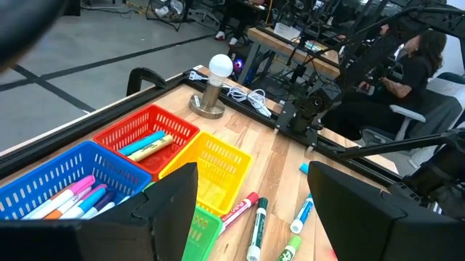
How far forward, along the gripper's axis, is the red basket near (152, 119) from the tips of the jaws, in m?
~0.357 m

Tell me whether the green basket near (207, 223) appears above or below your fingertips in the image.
below

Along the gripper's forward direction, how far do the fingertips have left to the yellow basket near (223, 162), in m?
~0.319 m

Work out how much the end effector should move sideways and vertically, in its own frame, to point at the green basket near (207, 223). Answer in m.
left by 0.046 m / down by 0.167 m

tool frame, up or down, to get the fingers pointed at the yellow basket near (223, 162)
down

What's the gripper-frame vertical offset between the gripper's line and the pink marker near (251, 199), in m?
down by 0.199 m

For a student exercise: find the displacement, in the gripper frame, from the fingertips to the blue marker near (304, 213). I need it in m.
right by 0.118 m / down by 0.233 m / forward by 0.260 m

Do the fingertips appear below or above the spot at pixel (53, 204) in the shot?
above

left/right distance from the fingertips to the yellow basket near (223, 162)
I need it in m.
left by 0.032 m

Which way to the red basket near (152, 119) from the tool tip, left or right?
left

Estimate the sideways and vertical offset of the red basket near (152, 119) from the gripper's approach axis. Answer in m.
left by 0.175 m / down by 0.082 m

